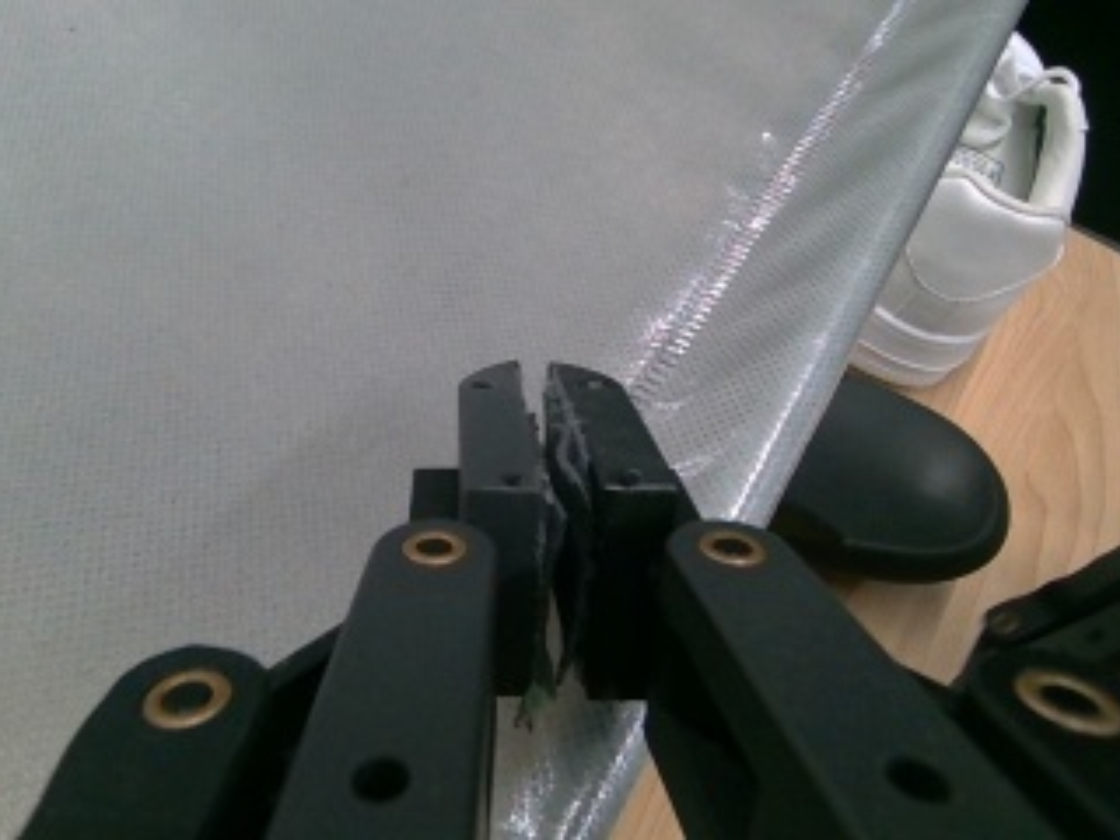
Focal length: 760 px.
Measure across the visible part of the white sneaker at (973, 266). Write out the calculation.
Actual span ≈ 15.6 cm
Edges: (914, 383), (1071, 75)
Span in the image = √((1071 - 914)² + (383 - 75)²) = 346 px
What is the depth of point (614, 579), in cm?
8.1
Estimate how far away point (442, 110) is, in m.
0.158
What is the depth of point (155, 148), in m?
0.148
